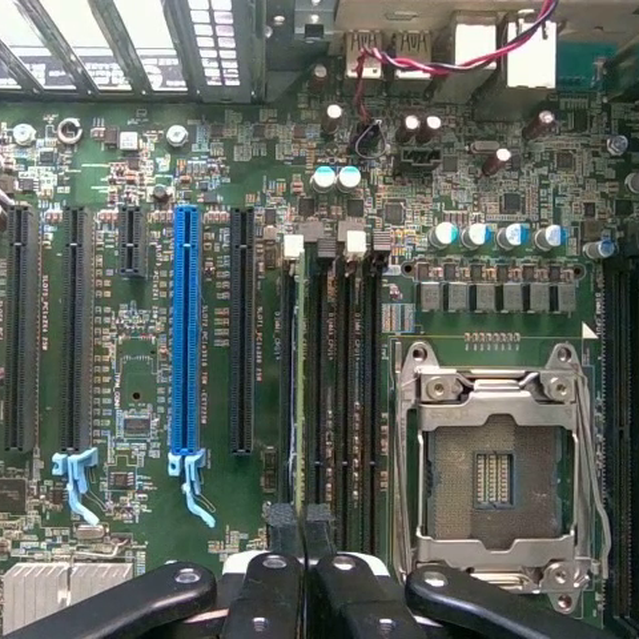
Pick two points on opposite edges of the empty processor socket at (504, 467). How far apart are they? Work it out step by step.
Actual size ≈ 7.3 cm
Endpoints: (399, 467), (587, 468)
Apparent size = √((587 − 399)² + (468 − 467)²) = 188 px
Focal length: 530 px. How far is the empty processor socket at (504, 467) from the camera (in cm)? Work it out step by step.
Distance from the camera = focal length × actual size ÷ apparent size = 530 × 7.3 ÷ 188 = 20.6 cm
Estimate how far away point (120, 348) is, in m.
0.201
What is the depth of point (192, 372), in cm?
19.3
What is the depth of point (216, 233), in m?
0.202
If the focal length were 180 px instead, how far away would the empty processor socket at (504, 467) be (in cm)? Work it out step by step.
Distance from the camera = focal length × actual size ÷ apparent size = 180 × 7.3 ÷ 188 = 7.0 cm
